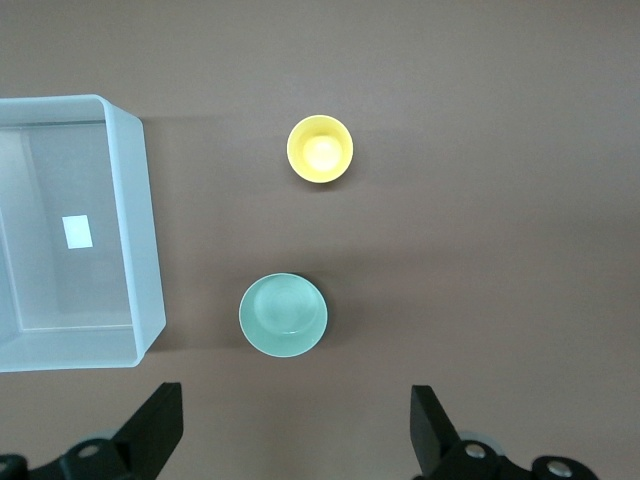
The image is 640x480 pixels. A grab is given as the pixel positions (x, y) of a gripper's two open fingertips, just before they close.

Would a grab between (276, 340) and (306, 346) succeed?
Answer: No

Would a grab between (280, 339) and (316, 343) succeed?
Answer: No

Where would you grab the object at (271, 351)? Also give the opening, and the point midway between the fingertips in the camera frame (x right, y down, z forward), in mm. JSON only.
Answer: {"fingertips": [[307, 321], [330, 327]], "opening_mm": 35, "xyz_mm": [-5, 116, 562]}

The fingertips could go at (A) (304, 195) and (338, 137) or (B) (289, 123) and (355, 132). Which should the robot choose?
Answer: B

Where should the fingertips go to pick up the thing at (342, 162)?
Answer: [[285, 143], [353, 140]]

